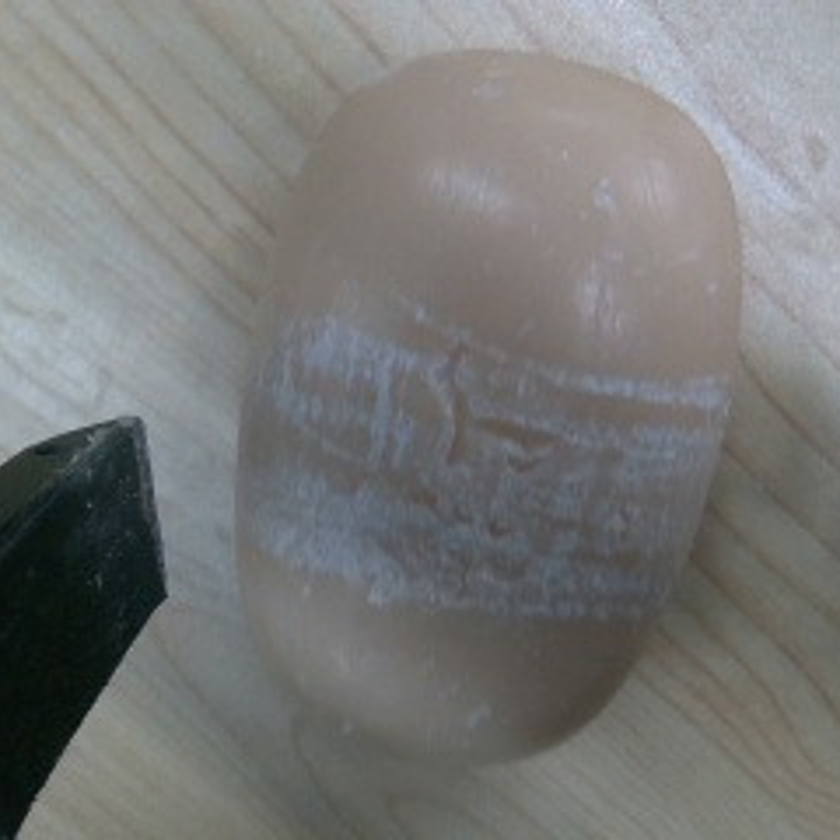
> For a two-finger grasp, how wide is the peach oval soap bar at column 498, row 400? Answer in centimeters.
About 4.9 centimeters.
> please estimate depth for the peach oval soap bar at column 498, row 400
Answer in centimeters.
About 7.3 centimeters.
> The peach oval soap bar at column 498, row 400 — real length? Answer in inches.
About 3.0 inches.
